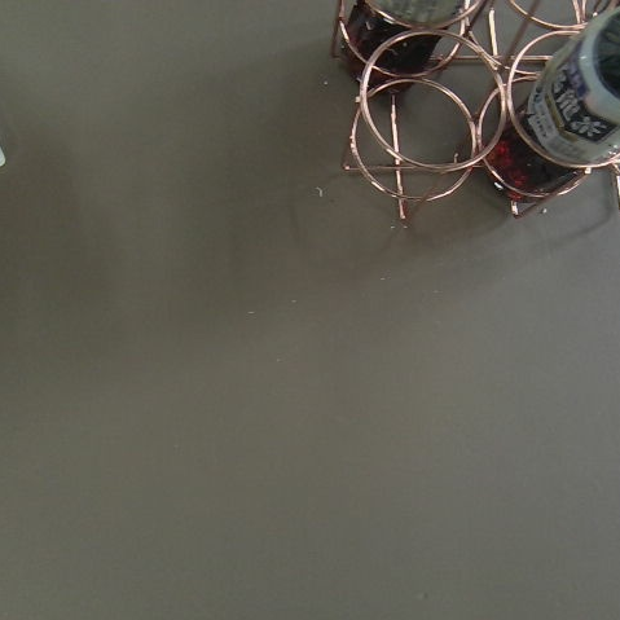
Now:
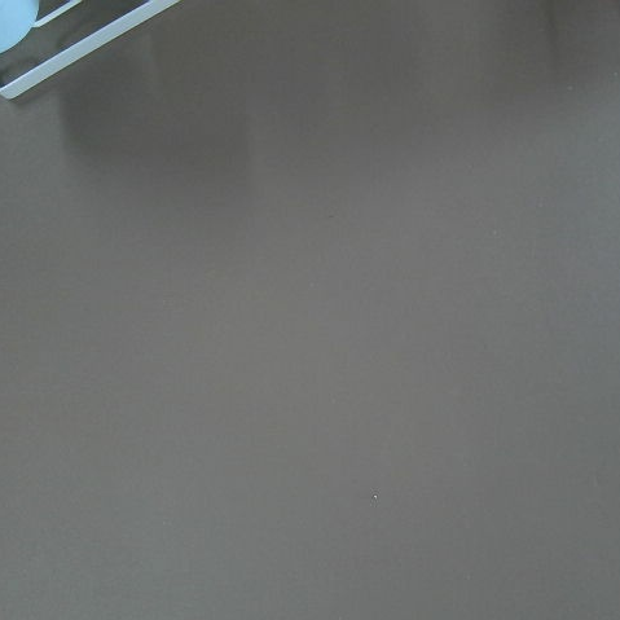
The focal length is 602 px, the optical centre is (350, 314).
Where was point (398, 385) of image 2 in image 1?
[70, 598]
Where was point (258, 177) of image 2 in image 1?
out of view
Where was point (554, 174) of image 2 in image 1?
[234, 391]
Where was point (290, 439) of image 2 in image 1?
out of view
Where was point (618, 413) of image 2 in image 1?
out of view
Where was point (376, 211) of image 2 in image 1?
[59, 425]
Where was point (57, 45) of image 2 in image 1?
out of view
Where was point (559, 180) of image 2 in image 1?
[238, 398]
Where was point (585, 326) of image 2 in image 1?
[257, 538]
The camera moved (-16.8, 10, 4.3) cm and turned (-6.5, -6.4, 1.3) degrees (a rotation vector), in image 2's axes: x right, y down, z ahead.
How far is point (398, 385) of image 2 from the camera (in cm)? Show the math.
In image 1: (70, 598)
Lens distortion: small
With the camera's turn undone = (70, 598) rotated by (6.5, 6.4, -1.3) degrees = (163, 513)
Shift in x = 163 - 398 = -235 px
Pixels from centre = 163 - 350 = -187 px
Depth = (focal length · move right - pixels from centre · move ahead) / shift = (602 · (-16.8) - (-187) · 4.3) / (-235) = (-10113.6 - (-804.1)) / (-235) = -9309.5 / (-235) = 39.6 cm
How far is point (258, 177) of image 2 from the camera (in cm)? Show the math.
In image 1: out of view, so can't triangulate
Depth by eye ≈ 39.7 cm
